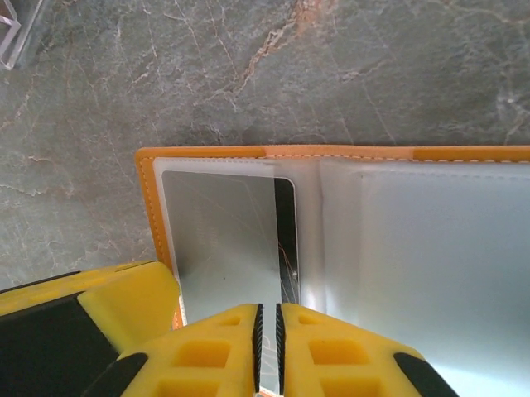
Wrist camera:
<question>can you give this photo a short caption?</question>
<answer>a yellow gripper reaches toward a silver card in a clear sleeve with orange-brown edging.</answer>
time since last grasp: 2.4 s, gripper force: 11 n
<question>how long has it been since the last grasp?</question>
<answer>it's been 2.4 s since the last grasp.</answer>
<question>Distance from the end of the fingers to the whitish-silver credit card at pixel (222, 231), please.</question>
<answer>1.3 inches</answer>
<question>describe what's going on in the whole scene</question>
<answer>a yellow gripper with black tips is over an open holder with clear plastic sleeves and stitched orange-brown edges. a silver card with a dark stripe sits in the left sleeve, and the holder is lying on a grey, marble-like surface with pale and rusty veins.</answer>
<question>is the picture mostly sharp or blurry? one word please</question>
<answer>sharp</answer>
